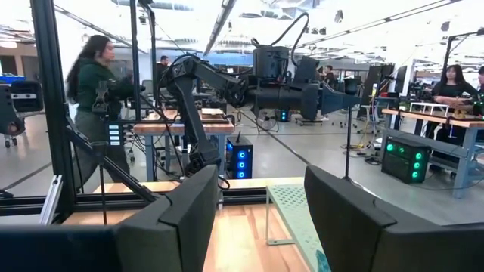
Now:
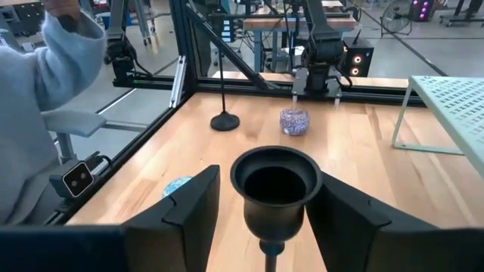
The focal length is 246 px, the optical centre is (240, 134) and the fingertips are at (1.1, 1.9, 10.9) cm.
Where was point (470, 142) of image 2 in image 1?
[297, 236]
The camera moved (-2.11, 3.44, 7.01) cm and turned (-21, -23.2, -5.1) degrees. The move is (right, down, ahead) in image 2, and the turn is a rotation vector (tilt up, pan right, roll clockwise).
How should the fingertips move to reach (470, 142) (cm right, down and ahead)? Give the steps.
In image 1: (297, 236)
Lens distortion: small
Corrected for the turn = (297, 236) rotated by (21, 23.2, 5.1) degrees = (402, 158)
Shift in x = 402 - 470 = -68 px
Pixels from centre = 402 - 240 = 162 px
Depth = (focal length · move right - pixels from centre · move ahead) / shift = (246 · (-2.11) - 162 · 7.01) / (-68) = (-519.06 - 1135.62) / (-68) = -1654.68 / (-68) = 24.3 cm
Right of the camera ≈ 22.9 cm
Down from the camera ≈ 0.8 cm
From the fingertips = (right, down, depth) - fingertips = (22.9, 0.8, 24.3) - (1.1, 1.9, 10.9) = (21.8, -1.1, 13.4) cm
Would the fingertips close on that exact spot? no
